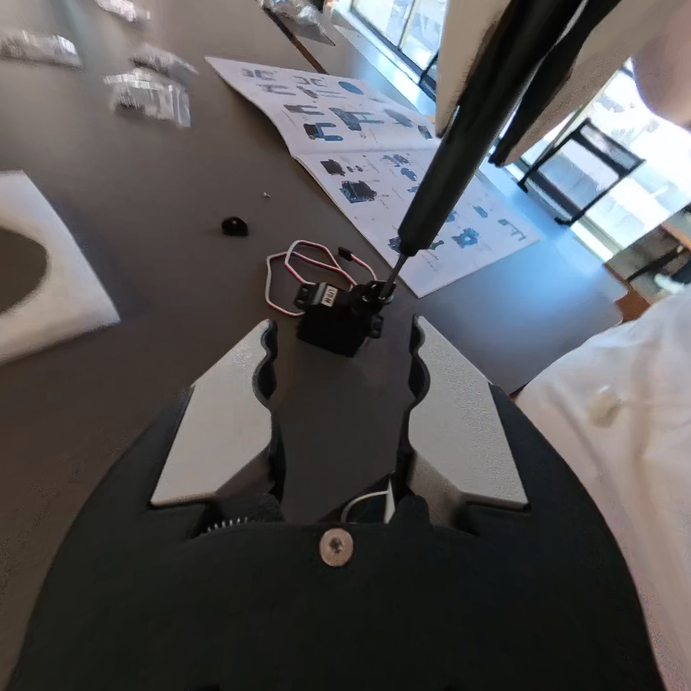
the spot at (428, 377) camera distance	9 cm.
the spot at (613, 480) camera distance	14 cm.
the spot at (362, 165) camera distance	34 cm.
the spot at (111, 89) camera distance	27 cm.
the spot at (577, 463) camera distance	15 cm.
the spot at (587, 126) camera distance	171 cm.
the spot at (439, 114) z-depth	8 cm.
